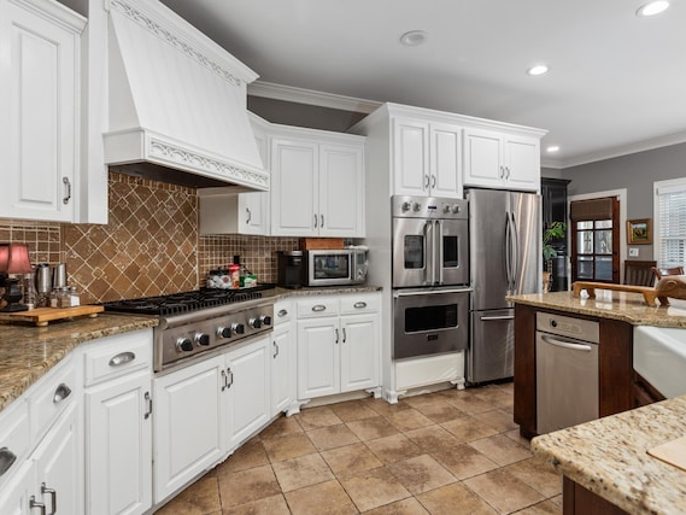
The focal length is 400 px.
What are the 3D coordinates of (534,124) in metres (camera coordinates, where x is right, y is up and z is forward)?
(2.29, 1.58, 4.73)

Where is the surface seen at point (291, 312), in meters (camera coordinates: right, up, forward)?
(-0.39, -0.42, 3.01)

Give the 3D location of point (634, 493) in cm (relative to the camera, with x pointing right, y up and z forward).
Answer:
(39, -31, 52)

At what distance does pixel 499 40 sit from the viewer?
109 inches

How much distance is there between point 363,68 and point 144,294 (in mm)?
2345

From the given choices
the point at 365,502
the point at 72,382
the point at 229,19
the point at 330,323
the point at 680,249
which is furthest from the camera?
the point at 680,249

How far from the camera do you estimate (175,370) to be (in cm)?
194

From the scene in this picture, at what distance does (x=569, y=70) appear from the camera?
3.25 meters

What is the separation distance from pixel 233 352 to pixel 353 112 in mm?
2719

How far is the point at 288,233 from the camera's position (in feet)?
10.8

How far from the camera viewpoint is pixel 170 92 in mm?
2162

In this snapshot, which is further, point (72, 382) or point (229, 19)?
point (229, 19)

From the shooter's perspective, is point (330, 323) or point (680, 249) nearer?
point (330, 323)

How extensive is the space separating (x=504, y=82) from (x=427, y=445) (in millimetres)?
3048

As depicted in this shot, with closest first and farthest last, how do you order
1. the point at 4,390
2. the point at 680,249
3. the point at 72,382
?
1. the point at 4,390
2. the point at 72,382
3. the point at 680,249

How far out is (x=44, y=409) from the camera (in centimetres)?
120

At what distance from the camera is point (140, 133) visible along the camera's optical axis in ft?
6.10

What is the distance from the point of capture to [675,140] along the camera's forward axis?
197 inches

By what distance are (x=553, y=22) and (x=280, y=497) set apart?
3231 millimetres

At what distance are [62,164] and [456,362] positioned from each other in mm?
3157

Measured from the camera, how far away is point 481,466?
2.27m

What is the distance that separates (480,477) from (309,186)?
2.38 meters

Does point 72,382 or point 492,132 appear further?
point 492,132
